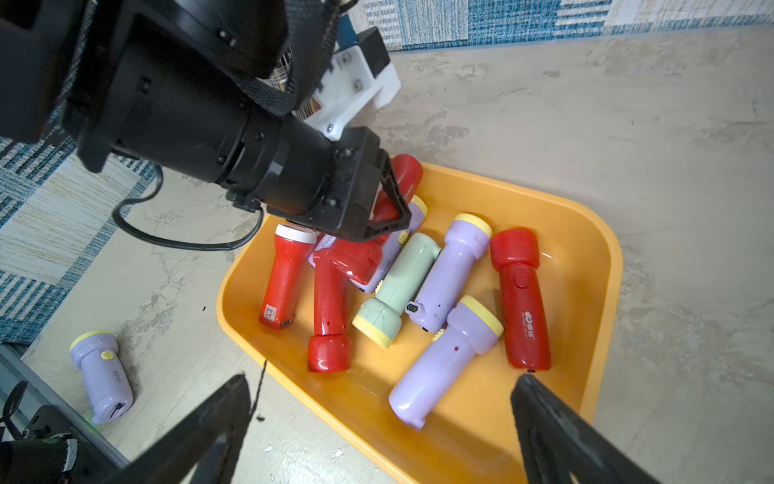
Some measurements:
### Side offset from my fingertips to the red flashlight seen at [358, 260]?
left: 2.6 centimetres

### What's the approach distance from the fingertips to the red flashlight seen at [358, 260]?
approximately 17.1 centimetres

